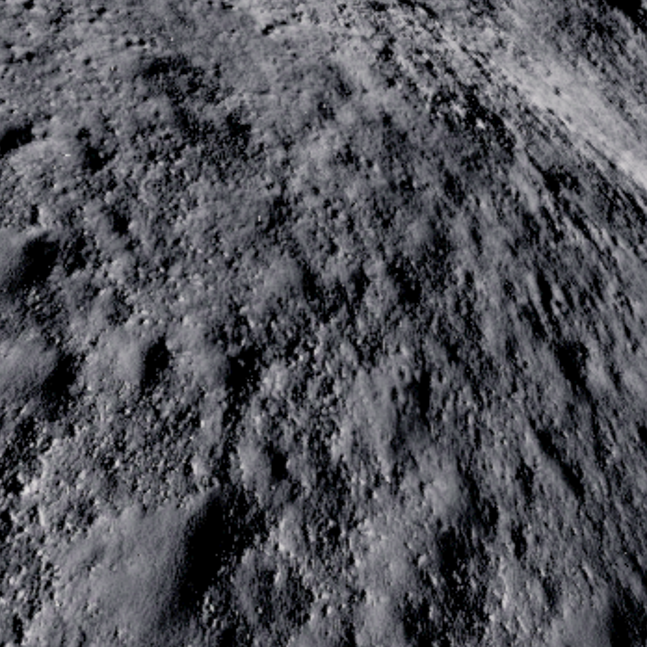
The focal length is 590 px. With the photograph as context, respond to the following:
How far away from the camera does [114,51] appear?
439 inches

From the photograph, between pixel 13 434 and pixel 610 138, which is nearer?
pixel 13 434

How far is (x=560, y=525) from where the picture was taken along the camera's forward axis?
909cm

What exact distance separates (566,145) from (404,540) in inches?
776

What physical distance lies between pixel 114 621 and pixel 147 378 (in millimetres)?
2653

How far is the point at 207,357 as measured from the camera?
807 cm

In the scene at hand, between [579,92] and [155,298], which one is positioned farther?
[579,92]

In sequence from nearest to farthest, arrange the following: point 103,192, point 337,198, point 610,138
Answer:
point 103,192
point 337,198
point 610,138

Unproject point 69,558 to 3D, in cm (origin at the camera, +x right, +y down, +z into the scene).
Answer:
(-243, 222, 606)

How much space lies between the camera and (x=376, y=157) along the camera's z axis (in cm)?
1353

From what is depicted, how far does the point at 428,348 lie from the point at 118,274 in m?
5.15

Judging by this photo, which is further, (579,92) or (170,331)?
(579,92)

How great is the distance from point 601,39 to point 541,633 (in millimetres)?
62769

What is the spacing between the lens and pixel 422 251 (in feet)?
39.3

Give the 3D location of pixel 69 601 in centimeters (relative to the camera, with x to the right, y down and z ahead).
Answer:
(-234, 254, 587)

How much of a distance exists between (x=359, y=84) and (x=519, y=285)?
23.8ft

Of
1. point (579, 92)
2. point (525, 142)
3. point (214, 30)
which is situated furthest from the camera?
point (579, 92)

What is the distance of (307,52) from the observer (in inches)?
609

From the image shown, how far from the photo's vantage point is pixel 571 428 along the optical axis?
34.7 ft

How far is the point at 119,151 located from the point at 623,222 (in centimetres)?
1612

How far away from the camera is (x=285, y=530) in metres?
7.18

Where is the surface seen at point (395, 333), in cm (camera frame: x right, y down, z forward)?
(123, 12, 1009)

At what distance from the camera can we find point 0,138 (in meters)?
8.60
